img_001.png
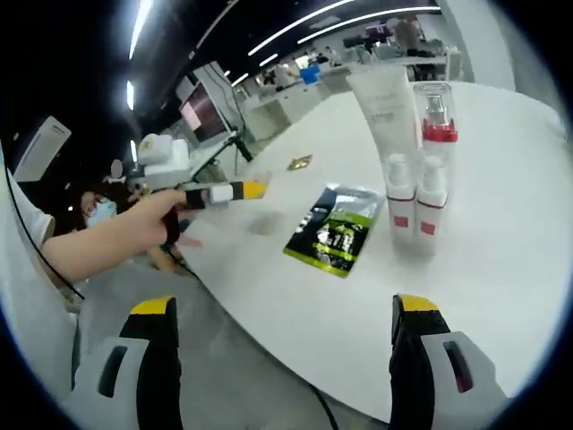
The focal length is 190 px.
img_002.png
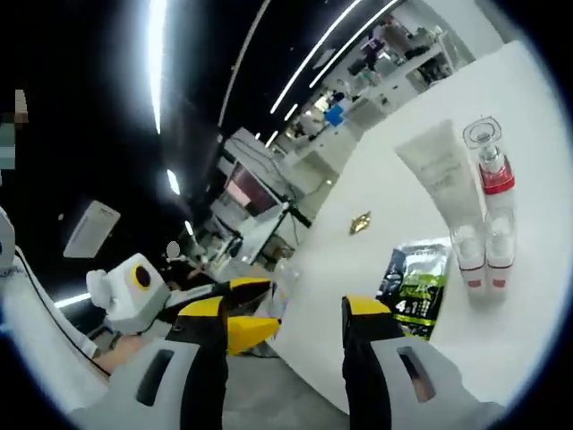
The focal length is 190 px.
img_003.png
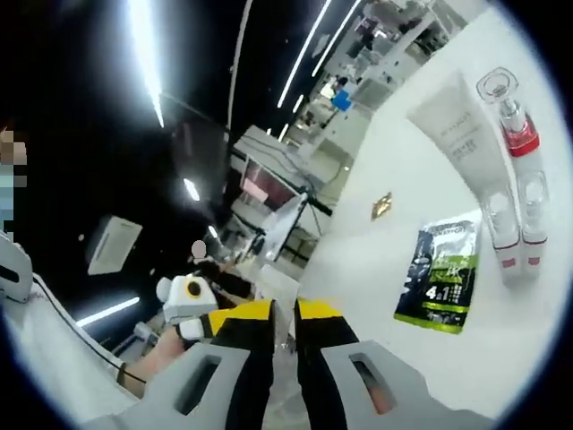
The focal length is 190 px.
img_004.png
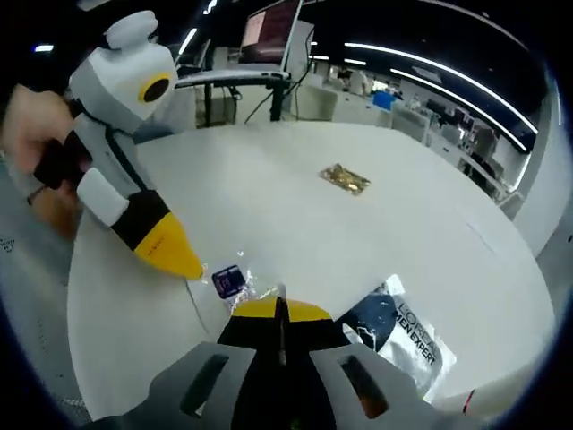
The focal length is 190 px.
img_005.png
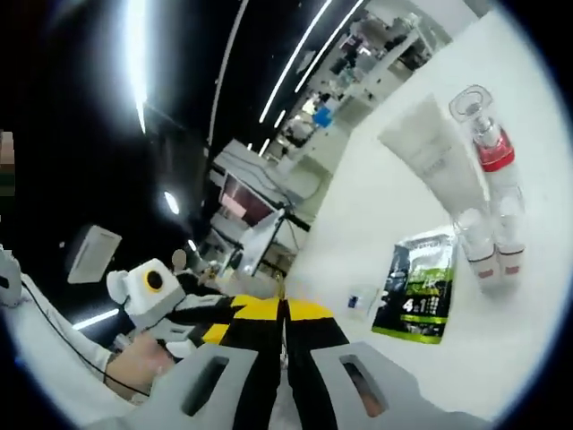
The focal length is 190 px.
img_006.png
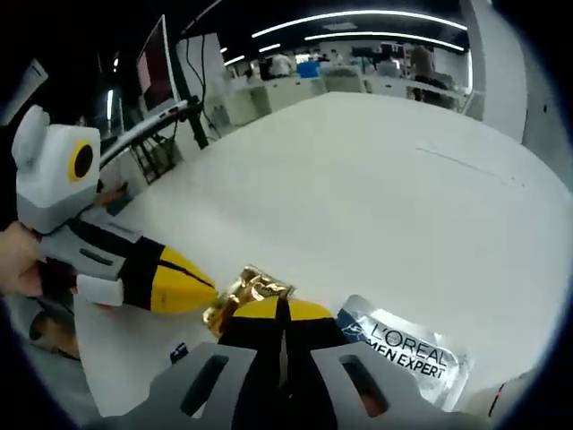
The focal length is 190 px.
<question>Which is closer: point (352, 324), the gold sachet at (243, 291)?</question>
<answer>point (352, 324)</answer>
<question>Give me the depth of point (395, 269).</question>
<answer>12.4 cm</answer>
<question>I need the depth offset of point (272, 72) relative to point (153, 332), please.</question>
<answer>333.9 cm</answer>
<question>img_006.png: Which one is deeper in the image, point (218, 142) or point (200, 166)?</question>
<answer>point (218, 142)</answer>
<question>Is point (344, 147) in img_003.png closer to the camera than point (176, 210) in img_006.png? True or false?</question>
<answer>false</answer>
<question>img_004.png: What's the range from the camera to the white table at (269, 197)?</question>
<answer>21.0 cm</answer>
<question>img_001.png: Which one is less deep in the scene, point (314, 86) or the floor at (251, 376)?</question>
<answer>the floor at (251, 376)</answer>
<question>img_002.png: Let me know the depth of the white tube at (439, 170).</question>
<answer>11.4 cm</answer>
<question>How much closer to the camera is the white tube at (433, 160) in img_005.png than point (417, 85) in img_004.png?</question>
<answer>305.6 cm</answer>
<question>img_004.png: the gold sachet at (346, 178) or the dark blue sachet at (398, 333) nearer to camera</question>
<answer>the dark blue sachet</answer>
